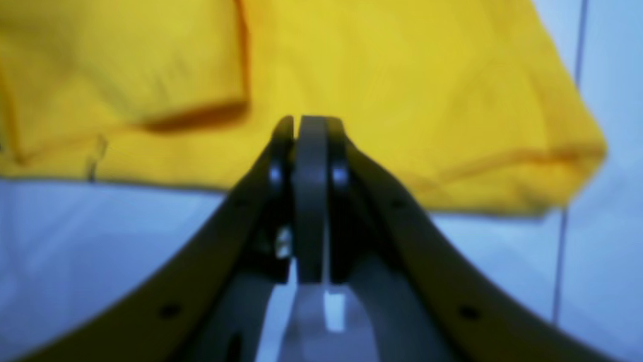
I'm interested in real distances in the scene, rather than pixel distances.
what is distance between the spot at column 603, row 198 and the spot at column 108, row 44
8.0 inches
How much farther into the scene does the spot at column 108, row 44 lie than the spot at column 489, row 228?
1.1 inches
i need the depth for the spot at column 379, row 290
3.2 inches
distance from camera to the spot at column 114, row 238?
7.0 inches
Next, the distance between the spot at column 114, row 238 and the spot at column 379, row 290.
5.7 inches
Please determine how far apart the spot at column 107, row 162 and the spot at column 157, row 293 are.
5.4 inches
